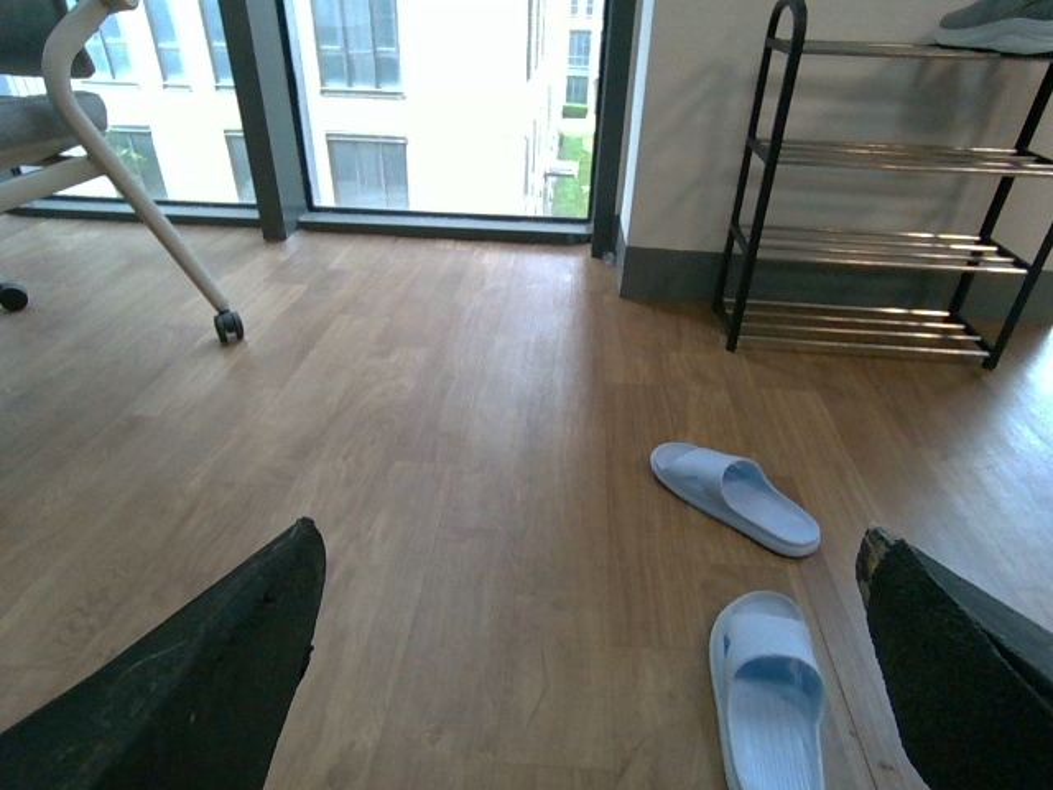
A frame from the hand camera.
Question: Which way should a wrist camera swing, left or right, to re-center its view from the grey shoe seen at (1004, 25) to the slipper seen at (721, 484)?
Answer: left

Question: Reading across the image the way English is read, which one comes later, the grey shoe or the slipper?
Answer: the grey shoe

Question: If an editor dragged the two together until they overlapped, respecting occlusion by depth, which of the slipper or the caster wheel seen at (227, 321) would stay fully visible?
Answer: the slipper

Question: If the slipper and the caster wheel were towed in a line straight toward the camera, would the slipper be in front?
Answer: yes

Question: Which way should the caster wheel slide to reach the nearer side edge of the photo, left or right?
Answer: left

